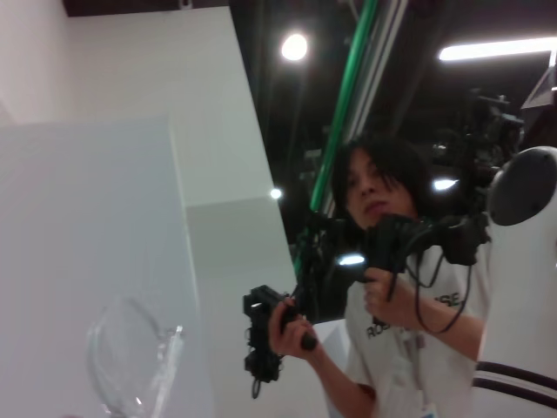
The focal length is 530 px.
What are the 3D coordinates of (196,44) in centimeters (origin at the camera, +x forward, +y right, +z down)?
(223.5, -32.0, -70.1)

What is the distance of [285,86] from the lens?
383.8 cm

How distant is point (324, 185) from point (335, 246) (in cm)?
271.0

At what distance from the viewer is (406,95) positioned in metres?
3.68

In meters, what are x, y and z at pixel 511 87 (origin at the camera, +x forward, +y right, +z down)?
(3.735, 1.663, -0.868)

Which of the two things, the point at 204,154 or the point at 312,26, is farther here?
the point at 312,26

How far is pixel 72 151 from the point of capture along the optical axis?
88.0cm

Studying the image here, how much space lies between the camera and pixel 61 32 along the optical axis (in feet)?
6.76

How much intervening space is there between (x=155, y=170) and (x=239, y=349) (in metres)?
0.98

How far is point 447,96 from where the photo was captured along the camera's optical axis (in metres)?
3.84

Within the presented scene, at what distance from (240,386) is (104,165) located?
102.3 centimetres

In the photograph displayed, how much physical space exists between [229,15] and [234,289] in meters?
1.23

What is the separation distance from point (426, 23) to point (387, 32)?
60.8 cm

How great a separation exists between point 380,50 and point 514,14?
94.9 cm

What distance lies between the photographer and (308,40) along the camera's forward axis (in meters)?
3.45

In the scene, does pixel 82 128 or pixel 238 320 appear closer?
pixel 82 128

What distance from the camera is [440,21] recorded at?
3.15m

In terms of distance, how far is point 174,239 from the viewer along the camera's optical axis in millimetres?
831

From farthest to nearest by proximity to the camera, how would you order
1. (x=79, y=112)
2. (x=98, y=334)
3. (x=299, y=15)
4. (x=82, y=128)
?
(x=299, y=15) → (x=79, y=112) → (x=82, y=128) → (x=98, y=334)

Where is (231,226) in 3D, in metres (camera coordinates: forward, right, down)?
(1.889, -0.149, 0.053)

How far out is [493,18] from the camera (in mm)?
3193

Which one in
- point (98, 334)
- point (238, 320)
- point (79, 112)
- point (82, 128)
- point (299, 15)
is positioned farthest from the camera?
point (299, 15)

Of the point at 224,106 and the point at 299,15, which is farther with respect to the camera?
the point at 299,15
